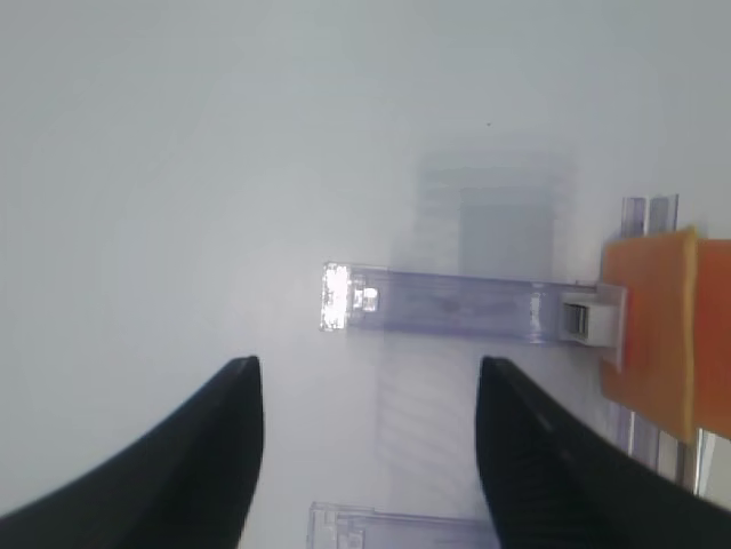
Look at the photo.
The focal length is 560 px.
the upright cheese at <663, 332> → pixel <318, 370> length (millimeters): 178
the upright cheese at <663, 332> depth (millimeters): 236
pixel <211, 241> or pixel <175, 426> in front: pixel <175, 426>
pixel <121, 520> z distance from camera (millimeters): 62
pixel <637, 390> distance from lens (millimeters): 258
pixel <318, 370> observed depth (millimeters): 321
pixel <276, 71> camera depth (millimeters): 319
camera-to-pixel <387, 257> distance (millimeters): 318
